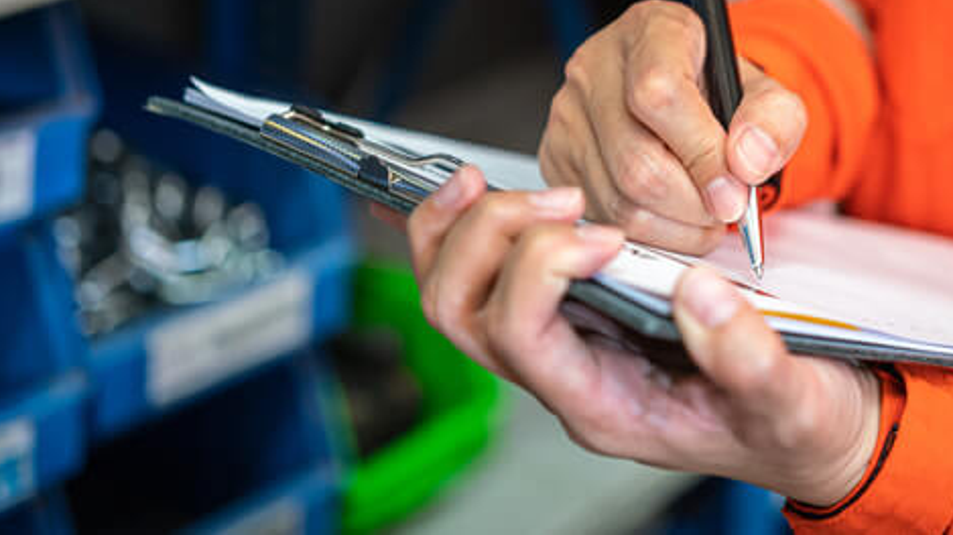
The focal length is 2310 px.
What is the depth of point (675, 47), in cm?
84.8
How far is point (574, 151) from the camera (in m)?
0.877
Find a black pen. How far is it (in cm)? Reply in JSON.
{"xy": [714, 31], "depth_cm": 83.7}
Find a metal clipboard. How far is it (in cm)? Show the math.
Pixel: (407, 194)
Endpoints: (155, 96), (691, 365)
Size in the image = sqrt((691 - 155)^2 + (365 - 96)^2) = 600 px
Actual size: about 20.6 cm
Distance from the camera = focal length * actual size / size in the image = 2310 * 20.6 / 600 = 79.3 cm
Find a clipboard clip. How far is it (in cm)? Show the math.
Pixel: (360, 153)
Endpoints: (265, 121), (446, 182)
Size in the image = sqrt((446 - 265)^2 + (182 - 121)^2) = 191 px
Actual size: about 6.6 cm
Distance from the camera = focal length * actual size / size in the image = 2310 * 6.6 / 191 = 79.8 cm
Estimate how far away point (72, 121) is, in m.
1.170
